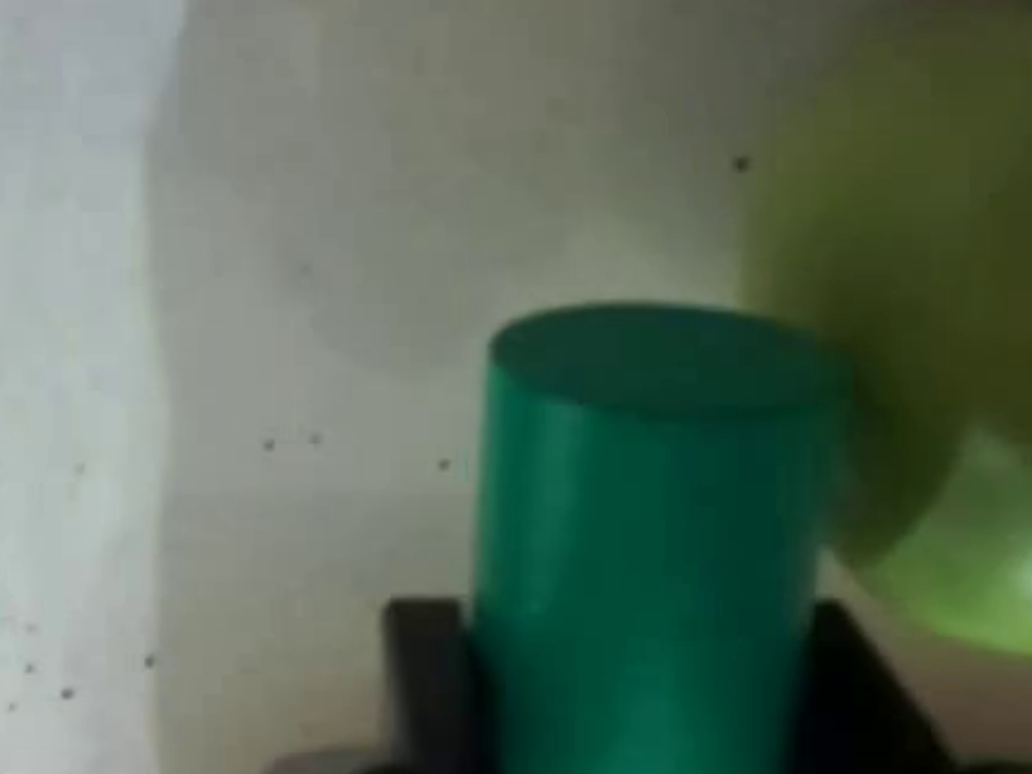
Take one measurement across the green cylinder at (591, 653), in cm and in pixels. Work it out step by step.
Actual span: about 2.8 cm
Endpoints: (470, 634), (797, 687)
Span in pixels = sqrt((797 - 470)^2 + (687 - 634)^2) = 331 px
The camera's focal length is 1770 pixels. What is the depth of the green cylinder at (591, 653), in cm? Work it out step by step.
Distance from the camera = focal length * actual span / span in pixels = 1770 * 2.8 / 331 = 15.0 cm
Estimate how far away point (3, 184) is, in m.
0.187
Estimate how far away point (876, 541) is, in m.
0.170
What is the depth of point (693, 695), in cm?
14.6
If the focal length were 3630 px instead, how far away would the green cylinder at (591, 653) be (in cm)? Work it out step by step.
Distance from the camera = focal length * actual span / span in pixels = 3630 * 2.8 / 331 = 30.7 cm
